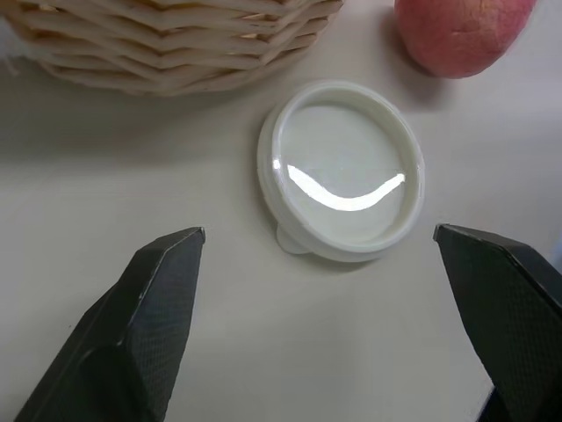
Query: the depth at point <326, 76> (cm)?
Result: 18.4
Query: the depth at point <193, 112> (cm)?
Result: 15.6
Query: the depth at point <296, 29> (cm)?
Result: 13.3
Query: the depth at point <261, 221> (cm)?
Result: 15.6
